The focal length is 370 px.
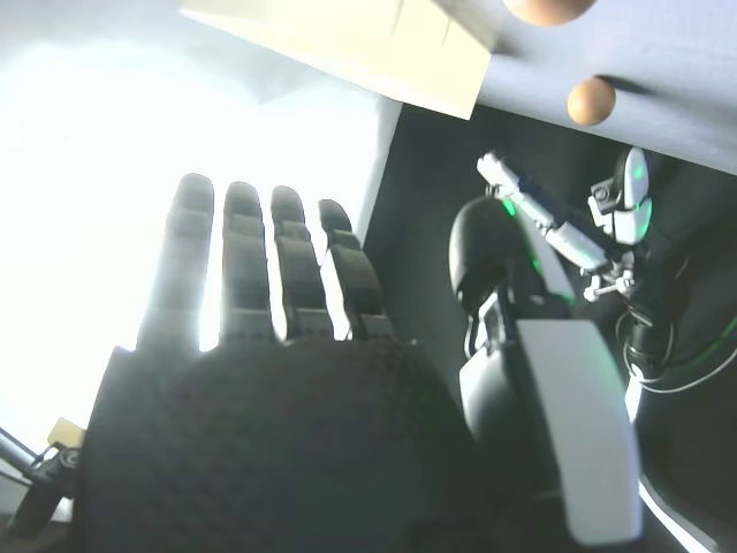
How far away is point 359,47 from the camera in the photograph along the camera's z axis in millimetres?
226

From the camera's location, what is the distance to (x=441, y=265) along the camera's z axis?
1116 millimetres
